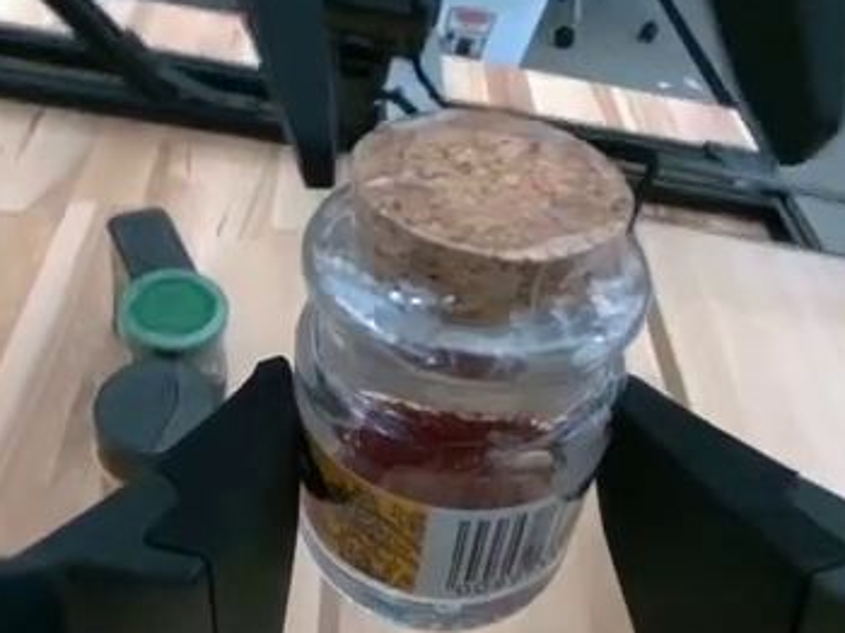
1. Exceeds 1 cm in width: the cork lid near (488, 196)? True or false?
True
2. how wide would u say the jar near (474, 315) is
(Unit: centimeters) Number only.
3.7
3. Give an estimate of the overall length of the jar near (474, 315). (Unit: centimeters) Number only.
6.5
